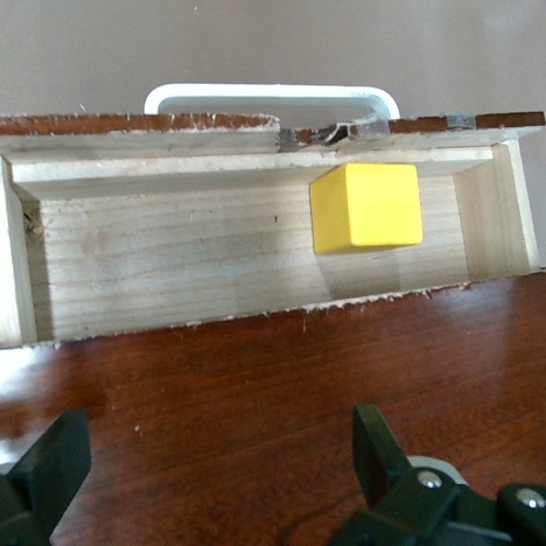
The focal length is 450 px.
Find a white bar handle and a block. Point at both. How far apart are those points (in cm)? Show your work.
White bar handle: at (182, 93), depth ≈ 25.4 cm
Block: at (364, 202), depth ≈ 26.2 cm
Offset in the image plane ≈ 12.1 cm
Depth offset = 26.2 − 25.4 = 0.8 cm
Straight-line distance = √(offset in the image plane² + depth offset²) = √(12.1² + 0.8²) = 12.1 cm
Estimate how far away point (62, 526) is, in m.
0.086
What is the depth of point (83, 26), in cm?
39.0
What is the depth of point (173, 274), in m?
0.275
